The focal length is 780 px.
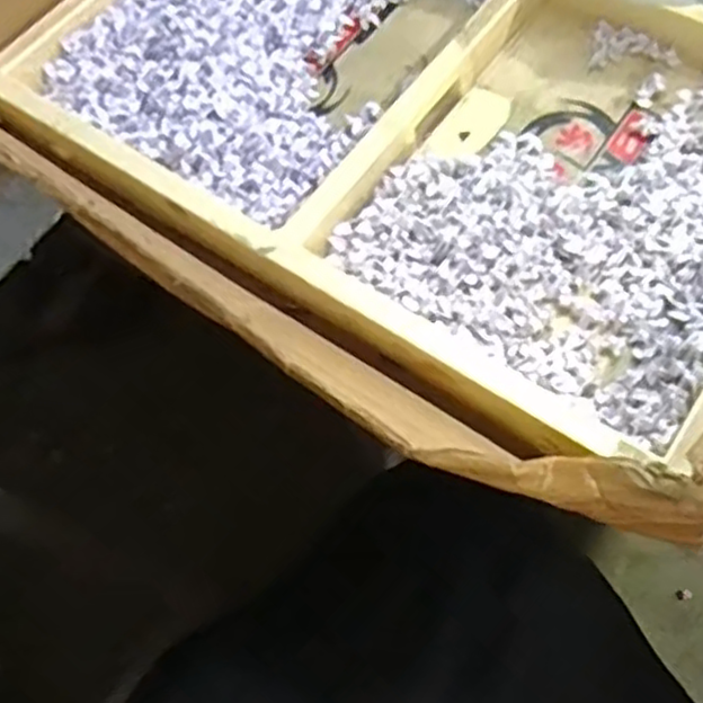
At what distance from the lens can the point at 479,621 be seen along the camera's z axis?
1.449 feet

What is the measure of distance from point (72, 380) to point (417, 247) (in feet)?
3.213

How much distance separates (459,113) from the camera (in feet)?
1.082

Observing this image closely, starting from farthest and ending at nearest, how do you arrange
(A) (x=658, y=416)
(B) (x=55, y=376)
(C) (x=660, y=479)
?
(B) (x=55, y=376)
(A) (x=658, y=416)
(C) (x=660, y=479)

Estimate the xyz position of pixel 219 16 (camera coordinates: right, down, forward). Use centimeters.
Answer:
(-5.5, -14.4, 34.6)

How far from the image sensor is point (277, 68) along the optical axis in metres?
0.343

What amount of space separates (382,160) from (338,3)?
0.327 ft

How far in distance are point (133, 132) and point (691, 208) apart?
0.740 ft

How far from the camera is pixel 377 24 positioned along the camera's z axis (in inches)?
14.09

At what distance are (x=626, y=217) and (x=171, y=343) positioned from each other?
986 mm

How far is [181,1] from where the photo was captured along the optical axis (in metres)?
0.357

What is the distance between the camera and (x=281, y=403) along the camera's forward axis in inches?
48.49

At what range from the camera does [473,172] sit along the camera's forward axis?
305mm

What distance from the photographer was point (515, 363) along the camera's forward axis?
26.9cm

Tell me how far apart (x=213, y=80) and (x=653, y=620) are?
0.843 meters

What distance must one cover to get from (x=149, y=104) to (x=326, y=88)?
0.239 feet

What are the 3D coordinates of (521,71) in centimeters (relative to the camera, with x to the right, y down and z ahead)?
(7.5, -12.3, 33.5)

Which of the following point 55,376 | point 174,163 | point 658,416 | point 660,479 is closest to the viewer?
point 660,479

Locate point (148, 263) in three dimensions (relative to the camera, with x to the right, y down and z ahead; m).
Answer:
(-0.071, -0.032, 0.297)

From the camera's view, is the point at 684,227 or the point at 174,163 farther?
the point at 174,163

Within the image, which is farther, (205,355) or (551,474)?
(205,355)

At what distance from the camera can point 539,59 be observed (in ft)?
1.105

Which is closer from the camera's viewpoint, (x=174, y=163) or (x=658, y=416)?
(x=658, y=416)
